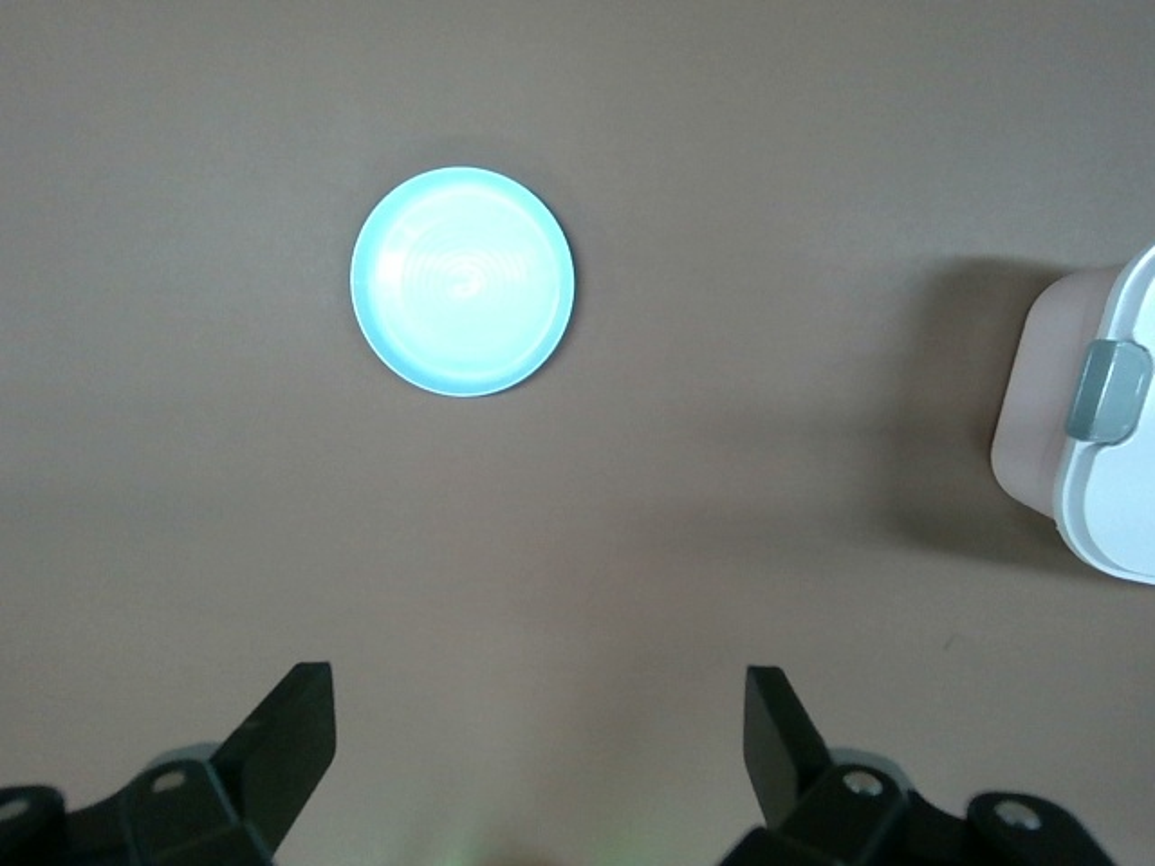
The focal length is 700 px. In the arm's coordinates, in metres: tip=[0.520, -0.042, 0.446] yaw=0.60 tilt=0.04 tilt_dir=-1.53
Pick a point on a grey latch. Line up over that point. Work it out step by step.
Grey latch: pixel (1108, 392)
Going straight down, the gripper lands at: (584, 447)
Error right in the picture ~ 0.336 m
Error up in the picture ~ 0.050 m
Picture right, in the arm's axes = (cos(yaw), sin(yaw)) = (cos(0.60), sin(0.60)) = (0.825, 0.565)
Picture up, in the arm's axes = (-sin(yaw), cos(yaw)) = (-0.565, 0.825)
Move = error right * picture right + error up * picture up = 0.336 * (0.825, 0.565) + 0.050 * (-0.565, 0.825) = (0.249, 0.231) m
Target = tip + move = (0.520, -0.042) + (0.249, 0.231) = (0.769, 0.189) m
Length of the move = sqrt(0.249**2 + 0.231**2) = 0.340 m
Already lined up (within 0.02 m)? 0.340 >= 0.02, so no
